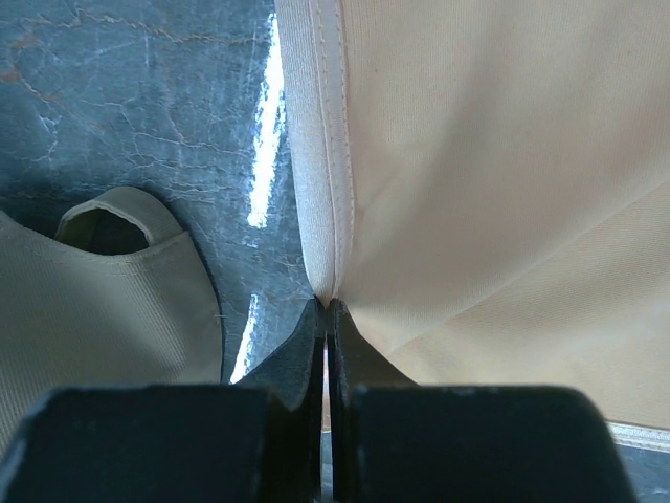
How much distance separates the camera from the spot at <39, 243>?
A: 15 cm
B: 10 cm
C: 7 cm
A
Guess how far the spot at <593, 163> is from the lens.
A: 20 cm
B: 12 cm
C: 7 cm
D: 33 cm
B
How far back from the lens is the hem at <319, 157>?
A: 13 cm
B: 60 cm
C: 28 cm
A
please estimate depth for the spot at <372, 56>
A: 6 cm
B: 12 cm
C: 3 cm
D: 1 cm
B
Does the spot at <112, 235> lie farther from the camera than the spot at <324, 163>?
A: Yes
B: No
A
What is the distance between the spot at <593, 163> and the hem at <319, 157>, measured point to point?
A: 4 cm
B: 16 cm
C: 8 cm
D: 2 cm
C
